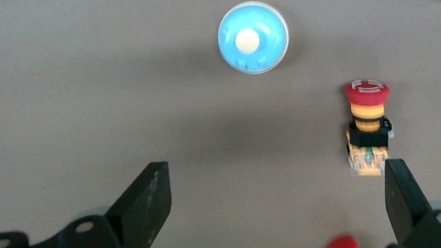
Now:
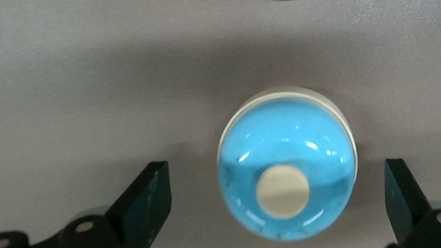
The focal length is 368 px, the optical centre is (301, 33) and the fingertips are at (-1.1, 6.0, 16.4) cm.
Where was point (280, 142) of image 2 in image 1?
[247, 22]
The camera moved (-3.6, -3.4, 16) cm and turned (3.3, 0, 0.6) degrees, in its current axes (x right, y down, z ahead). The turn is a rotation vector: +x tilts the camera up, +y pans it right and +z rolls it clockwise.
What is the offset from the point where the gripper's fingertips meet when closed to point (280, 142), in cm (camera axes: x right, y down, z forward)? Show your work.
Same point in image 1: (247, 22)
Lens distortion: small
Corrected for the turn = (247, 22) rotated by (-3.3, 0, -0.6) degrees = (247, 44)
Disparity in y = 44 - 142 = -98 px
Pixels from centre = 44 - 33 = 11 px
Depth = (focal length * move down - pixels from centre * move ahead) / disparity = (368 * (-3.4) - 11 * 16) / (-98) = (-1251.2 - 176) / (-98) = -1427.2 / (-98) = 14.6 cm
Right of the camera = (x - centre x) * depth / focal length = (280 - 301) * 14.6 / 368 = -0.8 cm
Down from the camera = (y - centre y) * depth / focal length = (142 - 33) * 14.6 / 368 = 4.3 cm
Offset = (right, down, depth) - fingertips = (-0.8, 4.3, 14.6) - (-1.1, 6.0, 16.4) = (0.3, -1.7, -1.8) cm
If I closed now, would that point be between the fingertips? no
